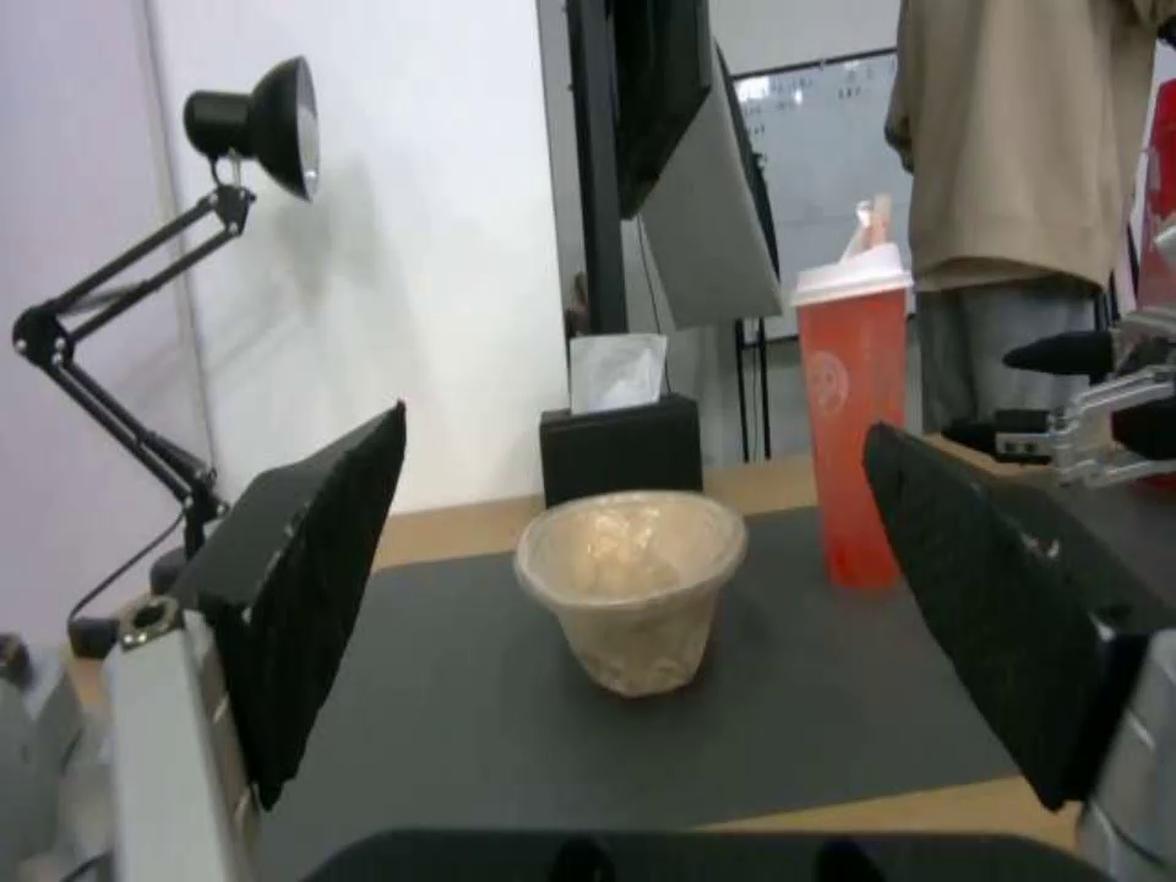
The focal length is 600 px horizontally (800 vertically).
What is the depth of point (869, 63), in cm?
252.6
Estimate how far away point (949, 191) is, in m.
1.125
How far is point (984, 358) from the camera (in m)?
1.131
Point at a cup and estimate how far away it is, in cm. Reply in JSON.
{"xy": [851, 301], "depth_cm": 41.8}
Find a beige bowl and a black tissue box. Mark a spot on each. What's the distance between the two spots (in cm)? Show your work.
Beige bowl: at (631, 567), depth ≈ 46.2 cm
Black tissue box: at (635, 448), depth ≈ 72.7 cm
Difference in the image plane ≈ 7.2 cm
Depth difference = 72.7 − 46.2 = 26.5 cm
Distance = √(difference in the image plane² + depth difference²) = √(7.2² + 26.5²) = 27.5 cm
